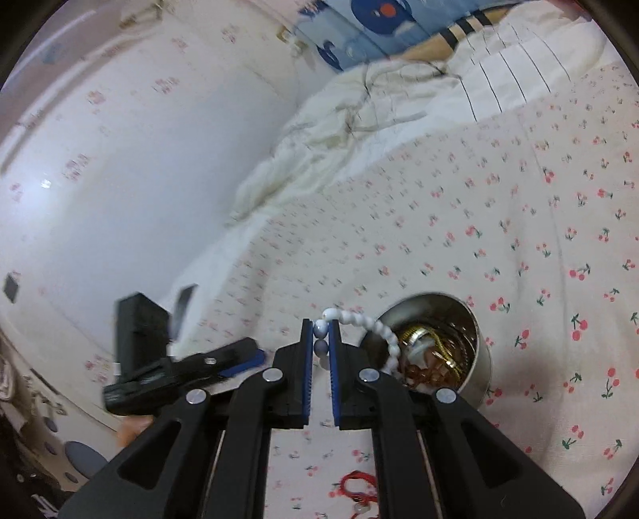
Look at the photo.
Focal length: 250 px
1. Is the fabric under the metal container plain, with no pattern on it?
No, it's patterned
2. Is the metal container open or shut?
Open
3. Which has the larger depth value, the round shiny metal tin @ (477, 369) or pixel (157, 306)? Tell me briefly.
Pixel (157, 306), it's more distant.
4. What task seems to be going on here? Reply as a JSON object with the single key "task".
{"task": "moving a beaded bracelet into or out of a metal container of jewellery"}
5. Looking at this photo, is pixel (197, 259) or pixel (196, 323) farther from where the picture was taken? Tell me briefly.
Looks like pixel (197, 259).
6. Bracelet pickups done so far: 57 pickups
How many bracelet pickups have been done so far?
57 pickups
